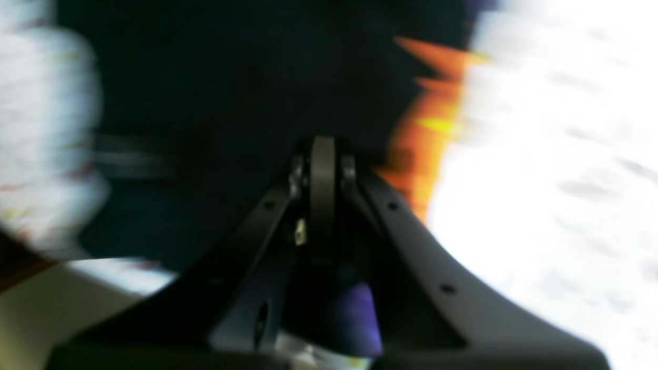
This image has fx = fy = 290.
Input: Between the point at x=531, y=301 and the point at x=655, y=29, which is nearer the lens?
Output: point at x=655, y=29
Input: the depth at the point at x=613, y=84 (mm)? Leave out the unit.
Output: 131
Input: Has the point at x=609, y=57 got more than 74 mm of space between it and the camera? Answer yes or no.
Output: yes
